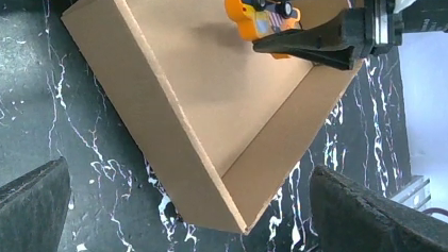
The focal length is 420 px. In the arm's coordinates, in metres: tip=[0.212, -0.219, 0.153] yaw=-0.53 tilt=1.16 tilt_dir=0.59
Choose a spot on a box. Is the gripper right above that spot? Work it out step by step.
Box: pixel (222, 117)
Spot straight below the gripper: (24, 168)
Error right in the picture ≈ 0.172 m
Error up in the picture ≈ 0.044 m
Picture right, in the arm's axes = (cos(yaw), sin(yaw)) = (cos(-0.53), sin(-0.53)) = (0.863, -0.506)
Picture up, in the arm's axes = (-sin(yaw), cos(yaw)) = (0.506, 0.863)
Move = error right × picture right + error up × picture up = 0.172 × (0.863, -0.506) + 0.044 × (0.506, 0.863) = (0.171, -0.049) m
Goal = tip + move = (0.212, -0.219) + (0.171, -0.049) = (0.383, -0.268) m
Distance to move = √(0.171² + (-0.049)²) = 0.178 m
Lined up (within 0.02 m)? 0.178 ≥ 0.02, so no
